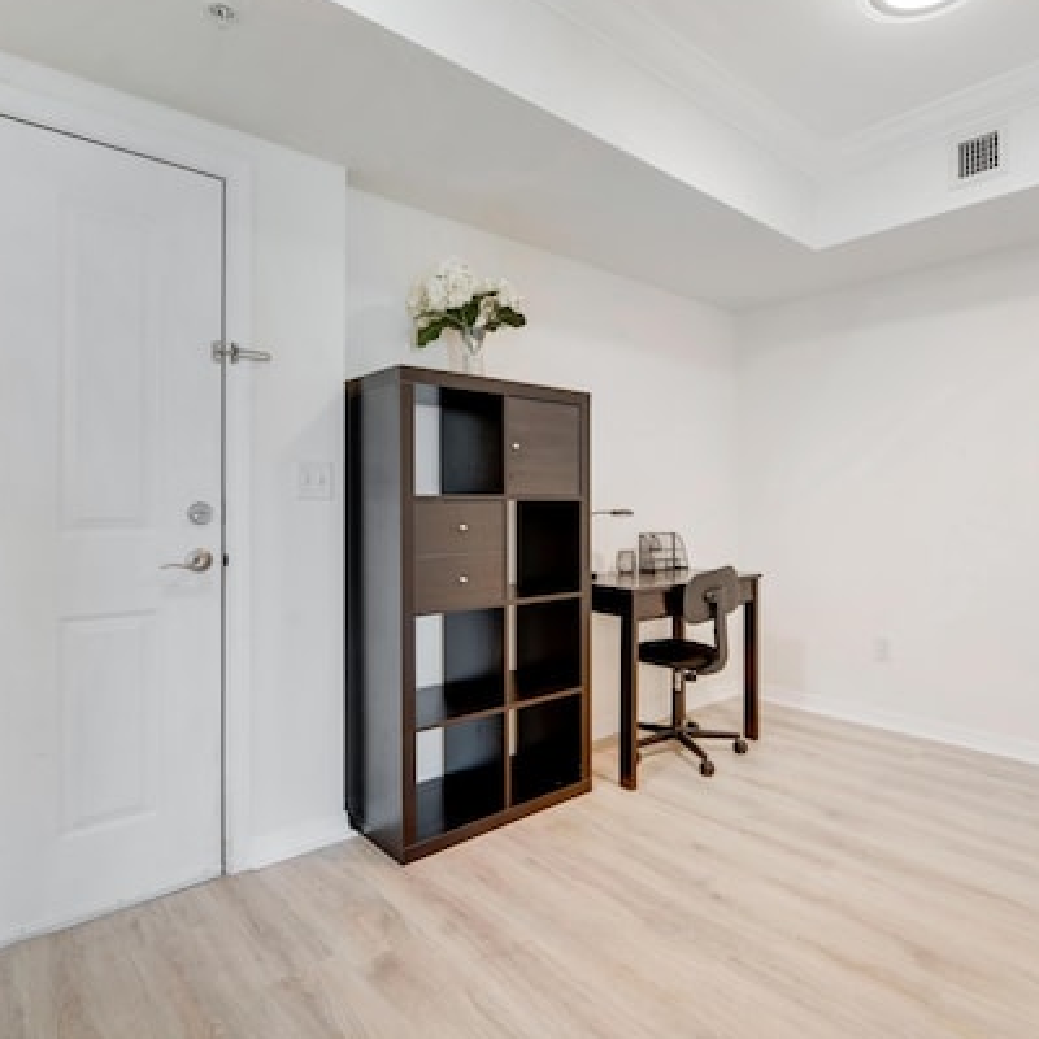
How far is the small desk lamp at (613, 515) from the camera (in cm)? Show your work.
Edges: (595, 509), (595, 576)
True span ≈ 32.6 cm
Apparent span = 576 − 509 = 67 px
Focal length ≈ 740 px
Distance = focal length × true span ÷ apparent span = 740 × 32.6 ÷ 67 = 360.1 cm
